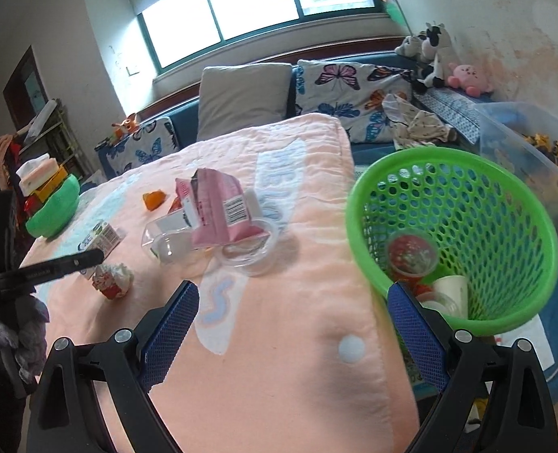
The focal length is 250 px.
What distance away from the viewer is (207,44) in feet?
5.409

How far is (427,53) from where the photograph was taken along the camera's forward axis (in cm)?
81.2

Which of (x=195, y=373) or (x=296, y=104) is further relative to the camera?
(x=296, y=104)

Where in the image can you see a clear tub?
(251, 251)

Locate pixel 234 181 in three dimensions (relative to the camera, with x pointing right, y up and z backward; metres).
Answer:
(-0.049, 0.049, -0.269)

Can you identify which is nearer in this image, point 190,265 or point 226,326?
point 226,326

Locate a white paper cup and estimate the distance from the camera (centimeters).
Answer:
(453, 290), 32.0 centimeters

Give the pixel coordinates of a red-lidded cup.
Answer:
(411,255)

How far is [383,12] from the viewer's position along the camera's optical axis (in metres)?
1.308

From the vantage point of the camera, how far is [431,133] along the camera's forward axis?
814 millimetres

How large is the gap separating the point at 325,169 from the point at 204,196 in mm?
187

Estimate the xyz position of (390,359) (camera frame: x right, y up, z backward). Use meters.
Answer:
(0.082, -0.101, -0.155)

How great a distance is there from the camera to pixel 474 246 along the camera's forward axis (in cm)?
31.7

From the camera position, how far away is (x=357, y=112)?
3.304ft

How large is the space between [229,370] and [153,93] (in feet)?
7.427

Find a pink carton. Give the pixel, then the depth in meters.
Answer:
(220, 209), 0.250 meters

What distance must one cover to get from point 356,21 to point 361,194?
1915 mm

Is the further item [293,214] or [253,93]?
[253,93]

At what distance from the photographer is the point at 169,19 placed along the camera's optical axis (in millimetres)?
1468

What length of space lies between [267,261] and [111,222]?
42.9cm

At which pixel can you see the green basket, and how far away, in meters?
(493, 205), 0.261 meters

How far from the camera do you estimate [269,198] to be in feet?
1.148
